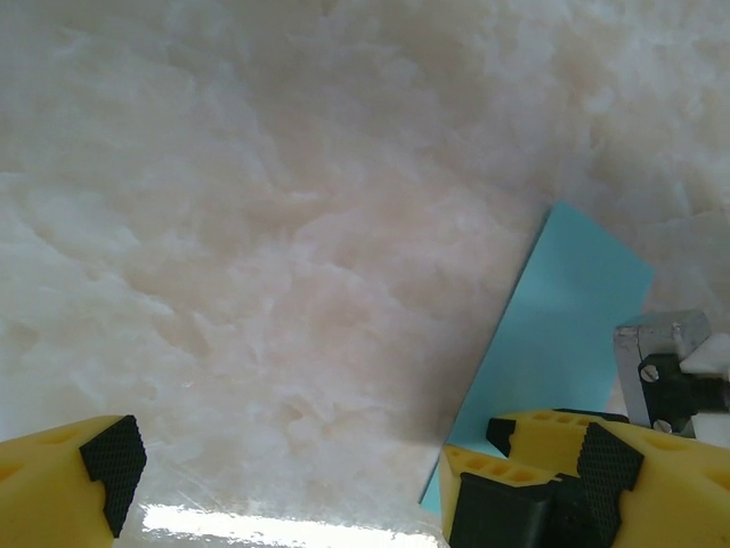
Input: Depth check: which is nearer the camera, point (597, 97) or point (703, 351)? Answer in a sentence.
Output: Point (703, 351) sits closer.
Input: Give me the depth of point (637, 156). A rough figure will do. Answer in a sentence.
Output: Point (637, 156) sits about 0.29 m away.
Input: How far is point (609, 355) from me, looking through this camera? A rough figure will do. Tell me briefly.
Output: Roughly 0.28 m from the viewpoint.
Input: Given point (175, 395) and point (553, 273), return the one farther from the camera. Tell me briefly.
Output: Point (553, 273), by depth.
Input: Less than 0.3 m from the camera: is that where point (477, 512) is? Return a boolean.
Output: True
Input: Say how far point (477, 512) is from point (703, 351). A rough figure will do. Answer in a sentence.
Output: They're about 0.10 m apart.
